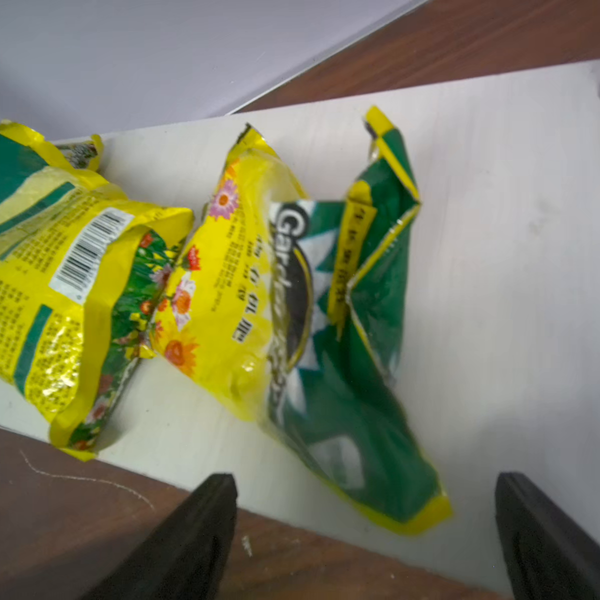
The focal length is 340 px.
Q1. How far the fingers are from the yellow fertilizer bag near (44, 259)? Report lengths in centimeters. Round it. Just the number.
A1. 15

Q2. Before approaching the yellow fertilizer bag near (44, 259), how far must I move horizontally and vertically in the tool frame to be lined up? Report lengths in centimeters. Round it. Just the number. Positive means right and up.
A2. (-13, 4)

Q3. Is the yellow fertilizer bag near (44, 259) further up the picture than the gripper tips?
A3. yes

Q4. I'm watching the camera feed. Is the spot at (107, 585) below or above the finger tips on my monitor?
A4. below

